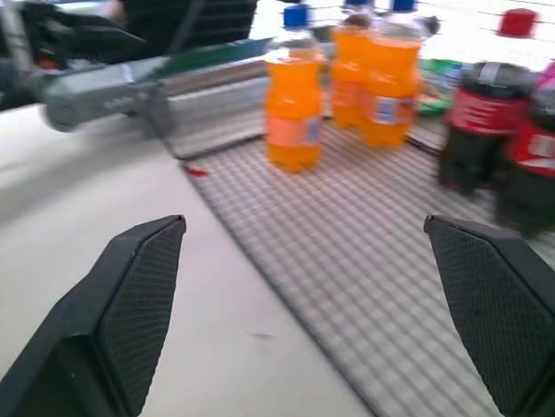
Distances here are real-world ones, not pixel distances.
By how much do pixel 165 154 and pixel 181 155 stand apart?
22 millimetres

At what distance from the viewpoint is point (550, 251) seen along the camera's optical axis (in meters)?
0.290

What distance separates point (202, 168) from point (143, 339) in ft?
1.107

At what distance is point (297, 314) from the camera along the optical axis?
24.7cm

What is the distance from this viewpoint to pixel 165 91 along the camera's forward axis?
43.5 cm

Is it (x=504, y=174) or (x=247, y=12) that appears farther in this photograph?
(x=247, y=12)

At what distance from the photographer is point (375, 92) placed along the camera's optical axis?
0.389 metres

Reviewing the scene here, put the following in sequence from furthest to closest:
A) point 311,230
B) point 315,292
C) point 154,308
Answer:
point 311,230
point 315,292
point 154,308

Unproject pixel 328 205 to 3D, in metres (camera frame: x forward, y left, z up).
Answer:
(0.343, -0.049, 0.003)

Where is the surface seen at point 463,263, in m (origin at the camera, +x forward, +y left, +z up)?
(0.084, -0.044, -0.013)

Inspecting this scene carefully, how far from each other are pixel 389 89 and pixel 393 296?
231 mm

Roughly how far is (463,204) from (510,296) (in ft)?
0.997

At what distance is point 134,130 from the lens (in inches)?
18.37

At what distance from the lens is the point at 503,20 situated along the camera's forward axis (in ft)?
0.950

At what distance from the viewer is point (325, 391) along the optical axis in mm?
205

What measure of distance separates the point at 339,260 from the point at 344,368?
0.090m

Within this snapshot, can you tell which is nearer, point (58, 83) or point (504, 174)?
point (504, 174)

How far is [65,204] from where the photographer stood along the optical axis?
0.346 metres

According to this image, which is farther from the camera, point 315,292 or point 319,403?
point 315,292

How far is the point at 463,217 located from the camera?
12.79 inches

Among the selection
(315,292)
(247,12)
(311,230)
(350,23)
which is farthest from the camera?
(247,12)

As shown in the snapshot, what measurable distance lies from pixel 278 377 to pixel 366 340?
0.204ft

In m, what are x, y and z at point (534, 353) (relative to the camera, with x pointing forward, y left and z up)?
(0.061, -0.045, -0.025)
